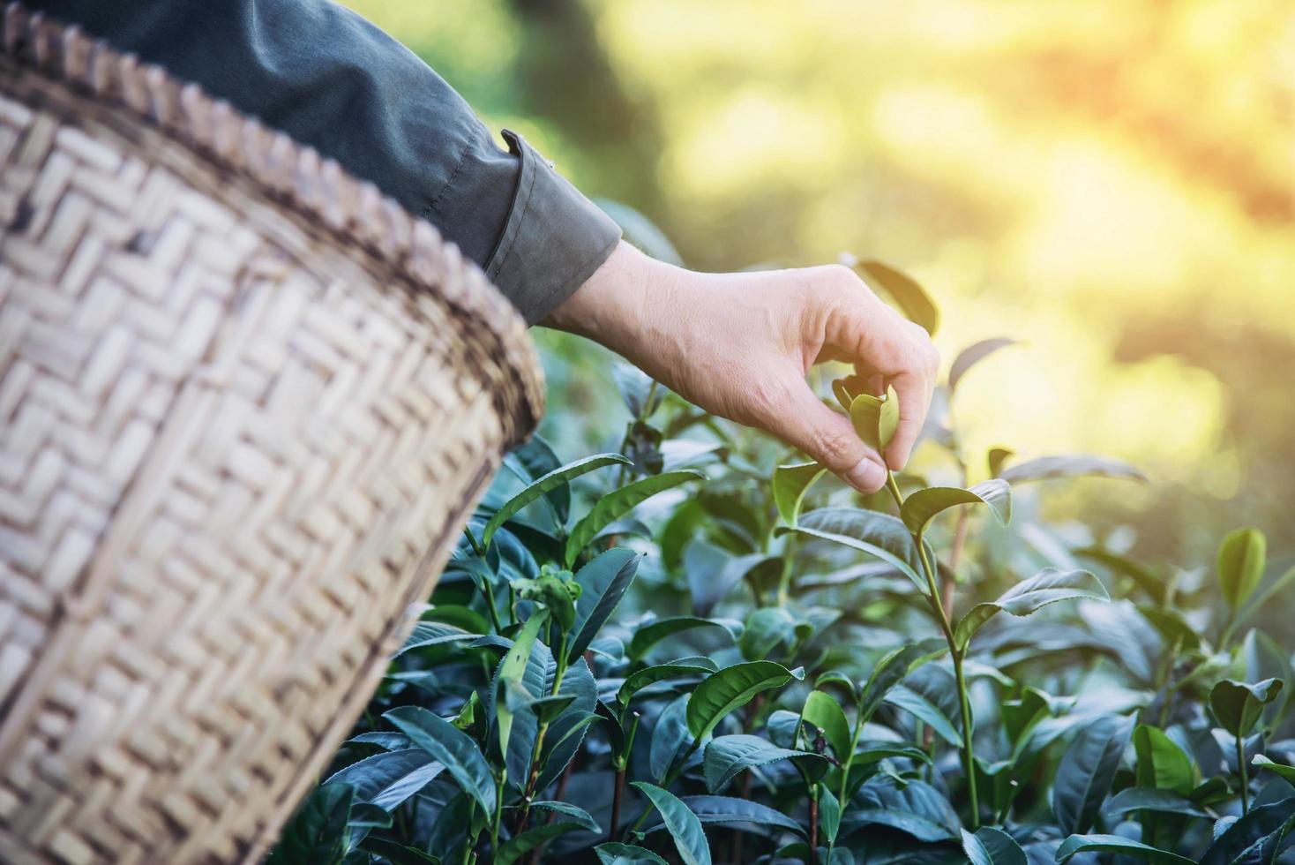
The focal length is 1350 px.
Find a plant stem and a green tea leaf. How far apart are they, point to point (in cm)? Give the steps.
Plant stem: at (957, 679), depth ≈ 56.5 cm
Green tea leaf: at (1071, 469), depth ≈ 70.3 cm
Gap in the image plane ≈ 12.4 cm
Depth gap = 70.3 − 56.5 = 13.8 cm
Straight-line distance = √(gap in the image plane² + depth gap²) = √(12.4² + 13.8²) = 18.6 cm
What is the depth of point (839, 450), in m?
0.588
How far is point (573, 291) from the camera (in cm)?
61.2
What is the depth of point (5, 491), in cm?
39.0
